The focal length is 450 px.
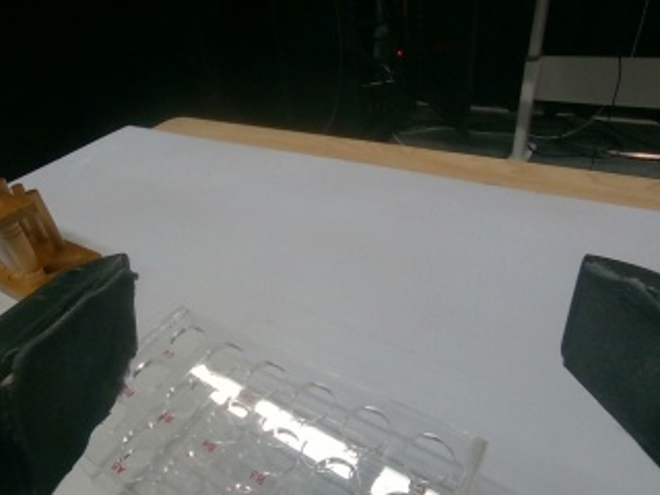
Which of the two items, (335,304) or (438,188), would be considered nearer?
(335,304)

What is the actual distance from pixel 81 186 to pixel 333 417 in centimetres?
48.9

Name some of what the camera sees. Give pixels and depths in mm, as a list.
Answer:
- plate (279,434): 169 mm

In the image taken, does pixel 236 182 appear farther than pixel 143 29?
No

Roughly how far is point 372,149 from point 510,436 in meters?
0.41

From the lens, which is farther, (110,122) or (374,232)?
(110,122)

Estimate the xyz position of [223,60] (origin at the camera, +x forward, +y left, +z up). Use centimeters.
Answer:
(163.0, 39.4, 69.0)

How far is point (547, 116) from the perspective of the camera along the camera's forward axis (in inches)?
80.28

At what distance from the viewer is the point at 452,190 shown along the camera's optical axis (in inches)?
17.17

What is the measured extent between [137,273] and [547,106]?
6.882ft

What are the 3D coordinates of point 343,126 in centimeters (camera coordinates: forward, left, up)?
(168.9, -4.8, 45.3)

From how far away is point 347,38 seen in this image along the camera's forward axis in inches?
59.22

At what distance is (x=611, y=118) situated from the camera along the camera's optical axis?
1.92 metres

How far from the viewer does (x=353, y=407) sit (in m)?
0.18

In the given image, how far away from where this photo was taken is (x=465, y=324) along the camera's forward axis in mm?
299

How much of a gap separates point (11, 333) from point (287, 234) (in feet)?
1.14

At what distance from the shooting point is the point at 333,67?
1.53m

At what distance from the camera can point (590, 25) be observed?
1611 millimetres
